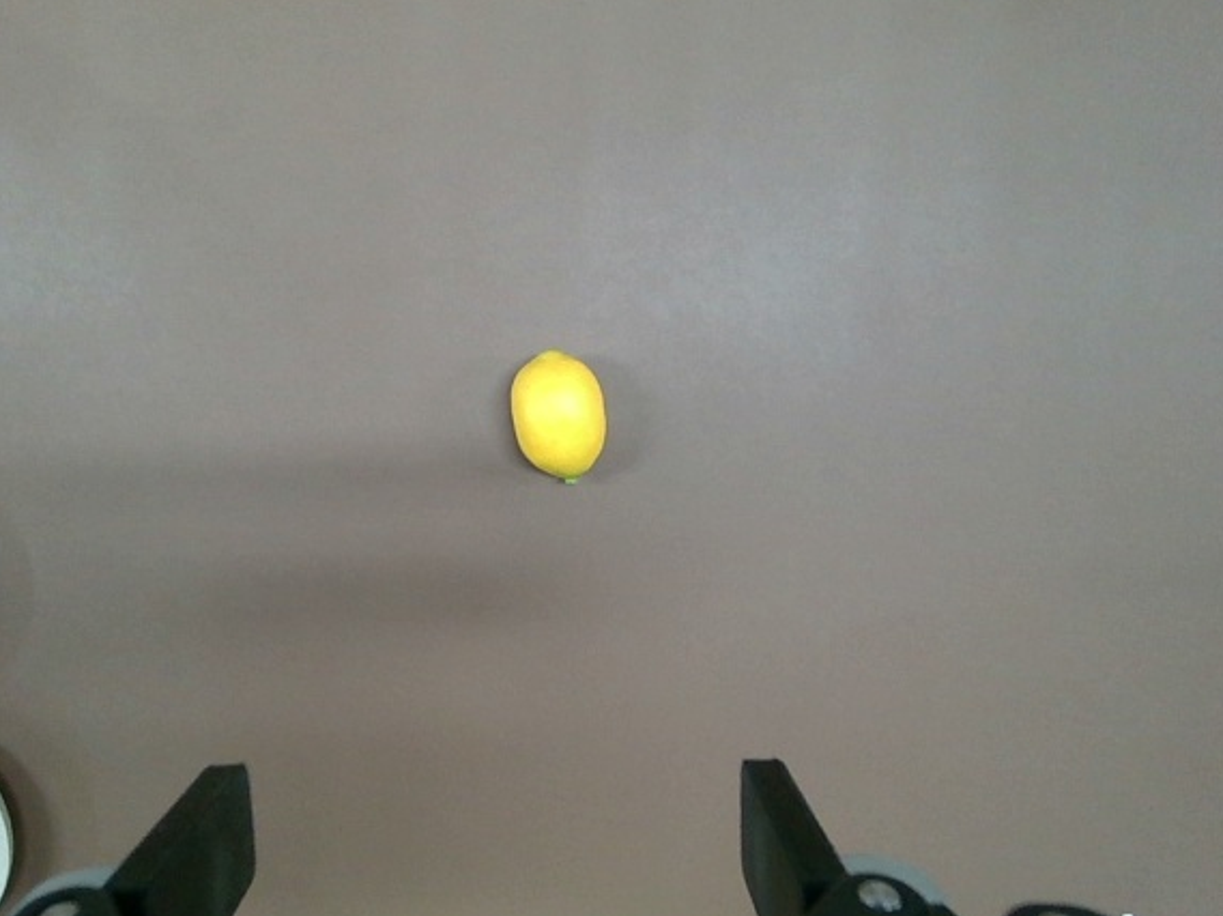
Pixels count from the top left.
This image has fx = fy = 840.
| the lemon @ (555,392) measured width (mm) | 62 |
